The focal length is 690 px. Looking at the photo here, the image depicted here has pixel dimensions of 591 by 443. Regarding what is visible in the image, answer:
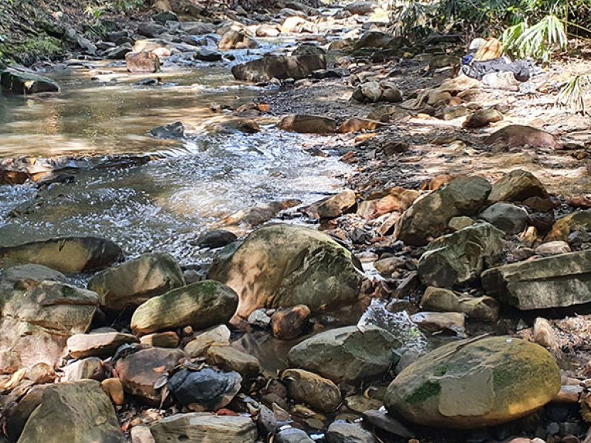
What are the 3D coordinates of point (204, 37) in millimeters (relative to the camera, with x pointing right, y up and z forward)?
(-2242, 4534, 16728)

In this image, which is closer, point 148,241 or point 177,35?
point 148,241

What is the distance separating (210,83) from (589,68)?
5.92m

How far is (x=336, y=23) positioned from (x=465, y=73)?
12.9 meters

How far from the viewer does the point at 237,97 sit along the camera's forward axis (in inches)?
407

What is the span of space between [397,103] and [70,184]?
4.88 meters

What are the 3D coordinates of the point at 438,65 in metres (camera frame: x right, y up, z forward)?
(2.32, 2.54, 11.25)

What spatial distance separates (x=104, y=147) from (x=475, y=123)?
3.91 m

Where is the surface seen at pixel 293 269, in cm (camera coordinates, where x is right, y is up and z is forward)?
(-1, -26, 369)

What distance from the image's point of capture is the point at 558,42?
7189mm

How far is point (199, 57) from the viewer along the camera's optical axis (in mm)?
14172

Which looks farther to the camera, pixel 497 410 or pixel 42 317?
pixel 42 317

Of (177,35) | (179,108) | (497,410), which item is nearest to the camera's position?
(497,410)

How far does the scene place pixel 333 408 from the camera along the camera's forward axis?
2739mm

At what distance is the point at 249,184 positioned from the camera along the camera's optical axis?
5978mm

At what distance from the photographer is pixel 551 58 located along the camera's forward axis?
29.8ft

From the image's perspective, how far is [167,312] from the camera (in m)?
3.29

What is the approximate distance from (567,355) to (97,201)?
373 centimetres

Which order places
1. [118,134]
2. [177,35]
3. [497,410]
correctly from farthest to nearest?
[177,35]
[118,134]
[497,410]

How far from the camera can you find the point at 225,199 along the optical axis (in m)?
5.56

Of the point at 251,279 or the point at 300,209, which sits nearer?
the point at 251,279

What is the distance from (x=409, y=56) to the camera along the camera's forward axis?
41.7ft

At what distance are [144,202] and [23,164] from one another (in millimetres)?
1443
